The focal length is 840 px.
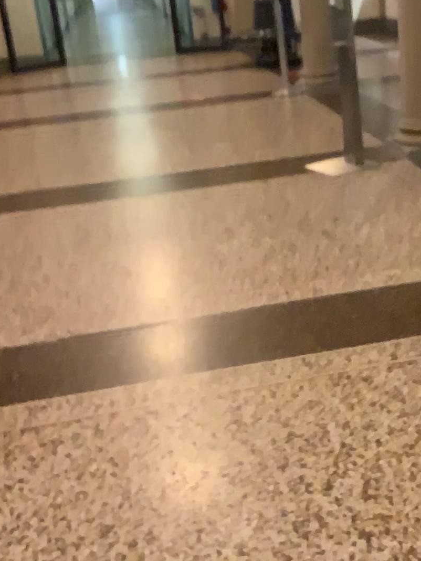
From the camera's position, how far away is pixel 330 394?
287 centimetres

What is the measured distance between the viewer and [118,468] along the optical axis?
2.62 meters

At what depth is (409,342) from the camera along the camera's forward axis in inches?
124

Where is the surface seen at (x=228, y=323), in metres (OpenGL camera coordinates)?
(0.08, -0.18, -3.51)

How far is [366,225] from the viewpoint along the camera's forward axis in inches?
174

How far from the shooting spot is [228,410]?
2.87 m

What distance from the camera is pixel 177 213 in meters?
5.01

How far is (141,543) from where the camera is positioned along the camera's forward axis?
228 centimetres

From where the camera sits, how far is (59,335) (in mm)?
3597

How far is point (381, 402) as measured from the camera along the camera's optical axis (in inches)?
110
